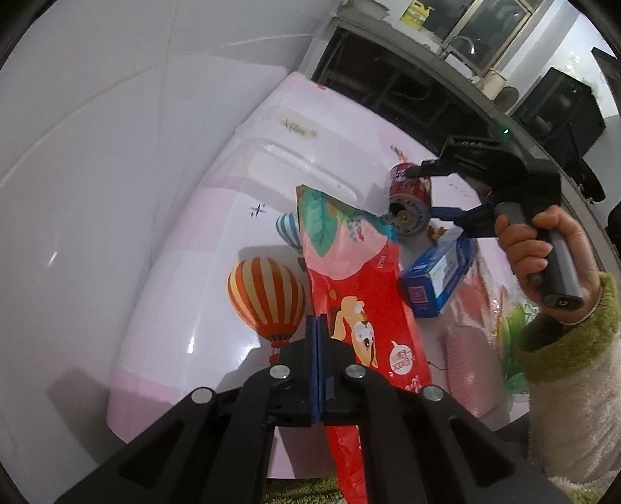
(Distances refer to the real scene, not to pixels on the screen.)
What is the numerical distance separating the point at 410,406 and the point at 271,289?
0.139 metres

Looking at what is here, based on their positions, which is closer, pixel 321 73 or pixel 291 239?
pixel 291 239

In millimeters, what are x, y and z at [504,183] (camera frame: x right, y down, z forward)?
(191, -71, 182)

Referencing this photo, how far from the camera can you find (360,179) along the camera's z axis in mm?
322

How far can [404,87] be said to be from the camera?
3.665 ft

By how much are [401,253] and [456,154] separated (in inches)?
5.07

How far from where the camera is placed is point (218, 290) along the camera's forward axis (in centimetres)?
17.3

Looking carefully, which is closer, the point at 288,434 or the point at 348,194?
the point at 288,434

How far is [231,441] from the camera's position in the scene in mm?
48

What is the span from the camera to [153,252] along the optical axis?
18.4cm

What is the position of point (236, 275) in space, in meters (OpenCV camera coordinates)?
(-0.057, 0.018, 0.183)

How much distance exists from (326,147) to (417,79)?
105.7cm

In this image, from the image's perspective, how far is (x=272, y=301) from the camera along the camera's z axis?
0.183 m

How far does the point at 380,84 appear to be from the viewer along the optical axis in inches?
46.32

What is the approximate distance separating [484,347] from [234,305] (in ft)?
0.838

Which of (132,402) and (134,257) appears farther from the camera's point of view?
(134,257)

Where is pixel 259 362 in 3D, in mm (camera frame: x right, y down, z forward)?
(-36, 76, 156)

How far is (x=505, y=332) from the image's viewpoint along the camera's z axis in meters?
0.280

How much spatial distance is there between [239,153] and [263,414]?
0.261 meters

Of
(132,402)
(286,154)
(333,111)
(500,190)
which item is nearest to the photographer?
(132,402)

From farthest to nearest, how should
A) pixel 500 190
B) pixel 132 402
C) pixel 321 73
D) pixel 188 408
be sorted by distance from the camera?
pixel 321 73, pixel 500 190, pixel 132 402, pixel 188 408

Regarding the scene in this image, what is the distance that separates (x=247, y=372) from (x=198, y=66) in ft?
0.772

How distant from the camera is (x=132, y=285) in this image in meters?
0.156
